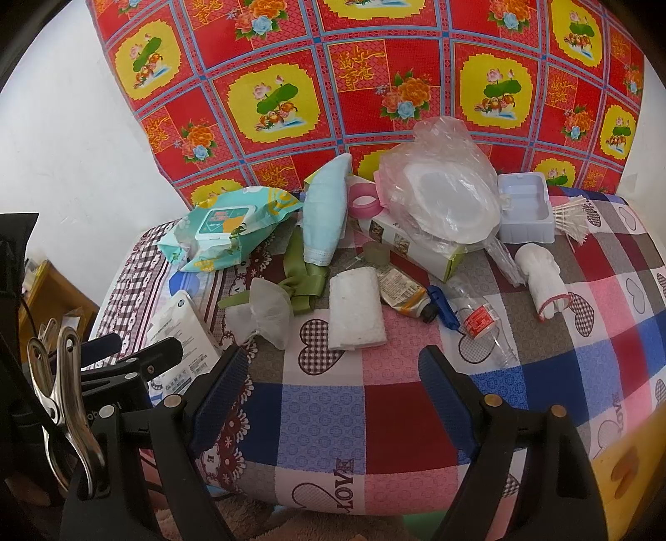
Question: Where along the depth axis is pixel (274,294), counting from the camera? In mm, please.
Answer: Roughly 234 millimeters.

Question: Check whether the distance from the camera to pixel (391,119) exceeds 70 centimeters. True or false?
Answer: false

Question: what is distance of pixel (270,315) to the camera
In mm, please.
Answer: Depth: 231 millimeters.

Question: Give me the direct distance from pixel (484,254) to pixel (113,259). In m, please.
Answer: roughly 0.905 meters

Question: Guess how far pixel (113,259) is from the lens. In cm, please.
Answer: Estimated at 57.4 centimeters.

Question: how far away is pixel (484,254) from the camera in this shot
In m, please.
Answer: About 0.247 meters from the camera.

